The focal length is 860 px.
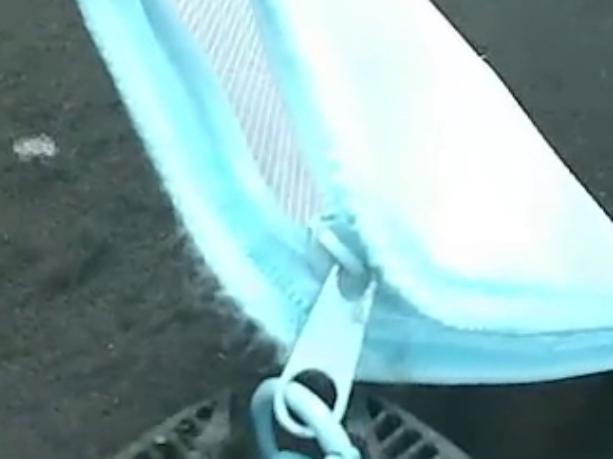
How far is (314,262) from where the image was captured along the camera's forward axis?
135mm

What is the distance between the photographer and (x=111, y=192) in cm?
27.2

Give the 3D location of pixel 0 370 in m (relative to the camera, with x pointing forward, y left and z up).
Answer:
(0.226, 0.080, -0.037)

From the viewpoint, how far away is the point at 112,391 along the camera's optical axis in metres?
0.226

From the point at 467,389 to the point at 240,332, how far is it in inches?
2.61

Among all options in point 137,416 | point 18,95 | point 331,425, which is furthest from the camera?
point 18,95

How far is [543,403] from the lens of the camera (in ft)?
0.789

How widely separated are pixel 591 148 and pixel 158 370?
7.08 inches

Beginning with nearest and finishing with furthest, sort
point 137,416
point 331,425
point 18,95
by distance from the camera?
point 331,425 → point 137,416 → point 18,95

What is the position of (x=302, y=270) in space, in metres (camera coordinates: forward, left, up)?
(0.135, 0.001, -0.006)

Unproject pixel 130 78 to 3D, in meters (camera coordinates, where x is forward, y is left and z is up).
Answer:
(0.132, 0.027, 0.023)

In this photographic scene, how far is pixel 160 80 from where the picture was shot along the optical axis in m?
0.133

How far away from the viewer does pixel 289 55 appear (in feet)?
0.441

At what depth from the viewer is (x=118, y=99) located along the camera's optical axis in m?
0.300

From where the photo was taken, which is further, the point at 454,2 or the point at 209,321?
the point at 454,2

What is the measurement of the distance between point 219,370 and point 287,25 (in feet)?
0.404

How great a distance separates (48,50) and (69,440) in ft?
0.513

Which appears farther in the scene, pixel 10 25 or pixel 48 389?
pixel 10 25

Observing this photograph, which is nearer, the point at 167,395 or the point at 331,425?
the point at 331,425

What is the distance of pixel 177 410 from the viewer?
0.224m

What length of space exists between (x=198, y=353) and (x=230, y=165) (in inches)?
4.46

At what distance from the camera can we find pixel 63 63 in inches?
12.18
